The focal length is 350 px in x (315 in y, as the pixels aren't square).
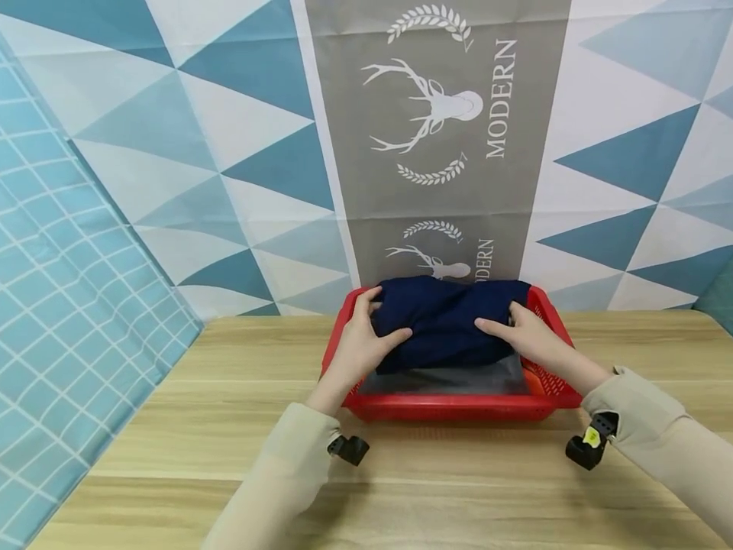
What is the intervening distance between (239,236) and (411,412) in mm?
437

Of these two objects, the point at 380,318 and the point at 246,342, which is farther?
the point at 246,342

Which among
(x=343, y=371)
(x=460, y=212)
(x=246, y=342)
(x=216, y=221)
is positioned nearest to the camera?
(x=343, y=371)

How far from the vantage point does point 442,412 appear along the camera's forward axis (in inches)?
18.68

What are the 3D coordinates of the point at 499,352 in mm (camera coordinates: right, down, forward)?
(169, 111, 439)

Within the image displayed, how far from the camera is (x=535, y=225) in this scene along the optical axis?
1.830ft

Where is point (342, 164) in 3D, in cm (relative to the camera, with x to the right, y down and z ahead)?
(-3.5, -18.1, 53.0)

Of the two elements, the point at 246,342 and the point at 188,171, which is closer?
the point at 188,171

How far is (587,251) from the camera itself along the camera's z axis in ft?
1.88

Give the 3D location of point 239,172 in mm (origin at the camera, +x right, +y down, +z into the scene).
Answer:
(-193, -175, 567)

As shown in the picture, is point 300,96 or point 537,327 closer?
point 537,327

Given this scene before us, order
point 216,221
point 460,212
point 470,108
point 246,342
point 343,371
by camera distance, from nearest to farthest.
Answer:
point 343,371 → point 470,108 → point 460,212 → point 216,221 → point 246,342

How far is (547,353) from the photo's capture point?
0.36 meters

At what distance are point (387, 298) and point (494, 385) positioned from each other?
197 mm

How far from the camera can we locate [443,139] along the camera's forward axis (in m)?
0.49

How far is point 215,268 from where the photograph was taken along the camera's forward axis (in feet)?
2.33

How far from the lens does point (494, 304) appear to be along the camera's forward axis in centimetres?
44.9

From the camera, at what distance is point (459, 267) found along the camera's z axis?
25.00 inches

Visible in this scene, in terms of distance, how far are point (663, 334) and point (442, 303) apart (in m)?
0.45

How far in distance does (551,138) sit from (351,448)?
0.51 meters

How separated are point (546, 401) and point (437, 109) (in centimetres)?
44.9

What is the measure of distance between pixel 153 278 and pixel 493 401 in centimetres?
62.6

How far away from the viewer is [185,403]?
613 mm
